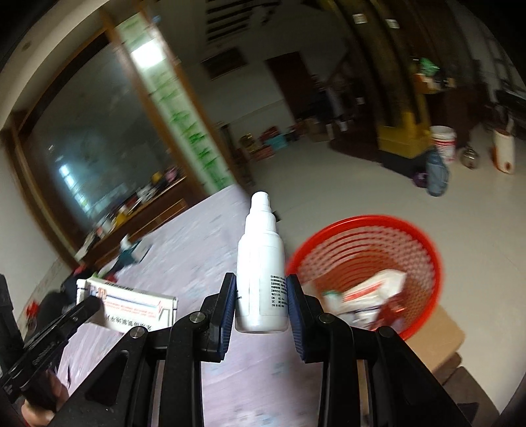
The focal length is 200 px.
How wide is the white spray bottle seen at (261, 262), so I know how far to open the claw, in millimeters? Around 28 mm
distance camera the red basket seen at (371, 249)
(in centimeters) Around 29.0 cm
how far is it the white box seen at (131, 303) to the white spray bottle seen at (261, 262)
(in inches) Around 6.3 in
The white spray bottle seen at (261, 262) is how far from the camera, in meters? Around 0.111 m
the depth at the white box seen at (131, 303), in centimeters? Around 17.1 cm
